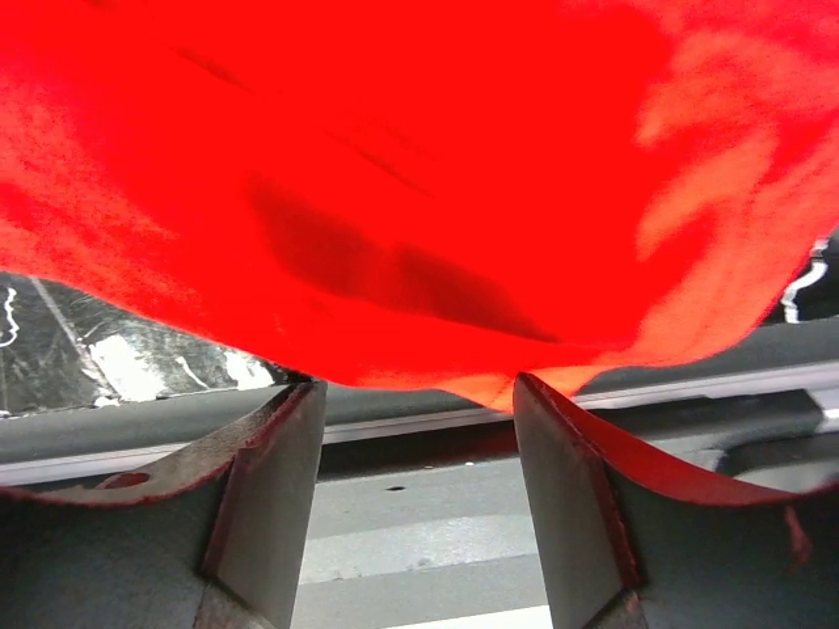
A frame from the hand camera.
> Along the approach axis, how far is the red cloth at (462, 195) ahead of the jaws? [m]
About 0.006 m along the axis.
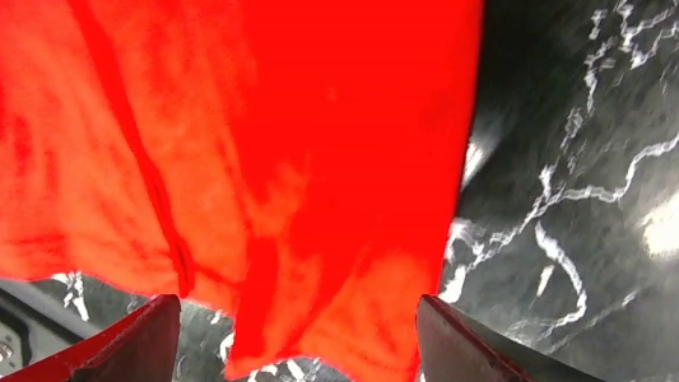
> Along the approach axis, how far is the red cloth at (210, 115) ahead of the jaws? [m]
About 0.065 m along the axis.
